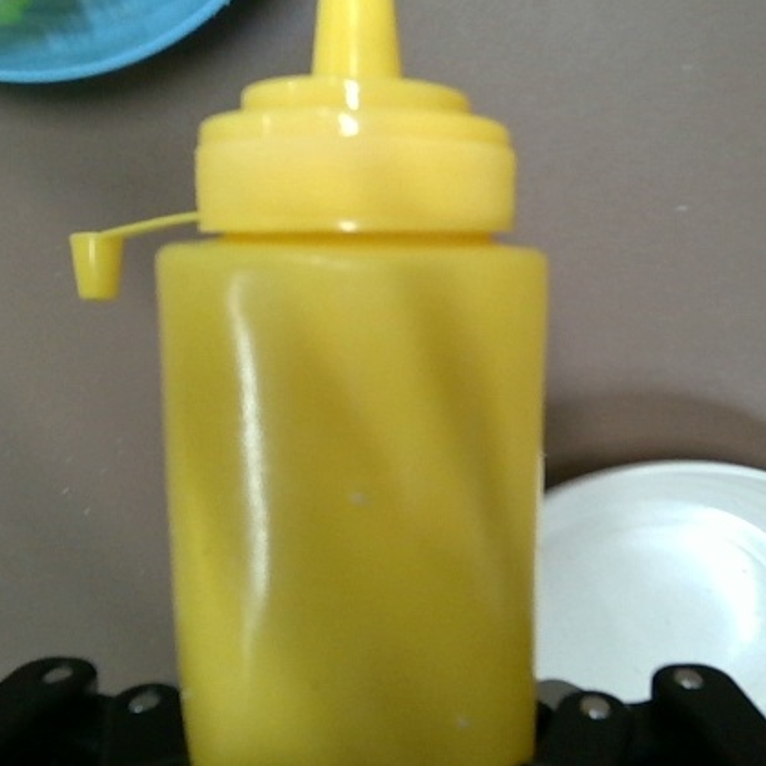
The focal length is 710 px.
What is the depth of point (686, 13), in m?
0.215
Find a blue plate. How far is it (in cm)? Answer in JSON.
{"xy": [123, 22], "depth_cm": 20.5}
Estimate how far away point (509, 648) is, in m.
0.089
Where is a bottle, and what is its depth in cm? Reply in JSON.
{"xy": [349, 489], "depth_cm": 7.5}
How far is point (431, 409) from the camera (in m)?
0.077
